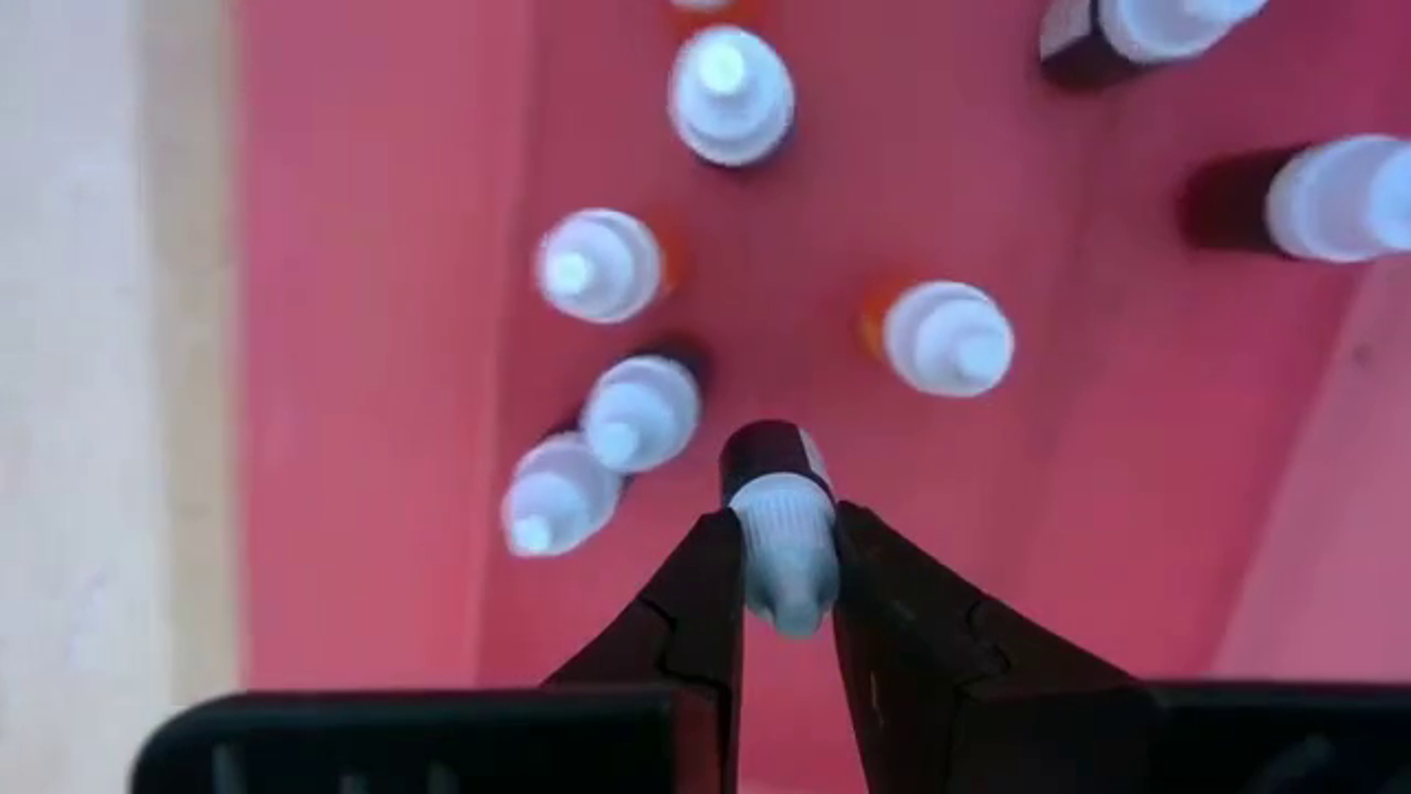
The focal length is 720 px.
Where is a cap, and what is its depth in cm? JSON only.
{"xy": [733, 87], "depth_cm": 9.4}
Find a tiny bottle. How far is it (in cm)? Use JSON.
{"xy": [565, 488], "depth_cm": 11.7}
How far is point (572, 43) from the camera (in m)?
0.14
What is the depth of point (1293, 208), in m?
0.10
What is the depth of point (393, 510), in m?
0.16
